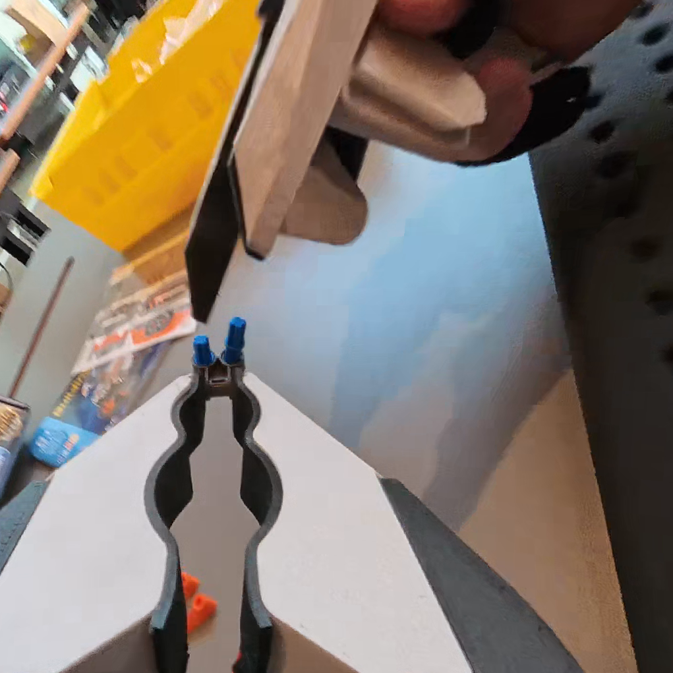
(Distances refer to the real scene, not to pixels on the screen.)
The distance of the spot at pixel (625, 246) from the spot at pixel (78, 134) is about 55 cm.
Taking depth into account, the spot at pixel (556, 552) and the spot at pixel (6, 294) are 316 cm apart.
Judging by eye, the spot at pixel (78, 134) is 57 cm from the camera.
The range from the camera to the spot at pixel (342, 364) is 27 cm.
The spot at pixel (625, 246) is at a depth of 20 cm.
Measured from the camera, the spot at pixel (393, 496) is 9 cm away.
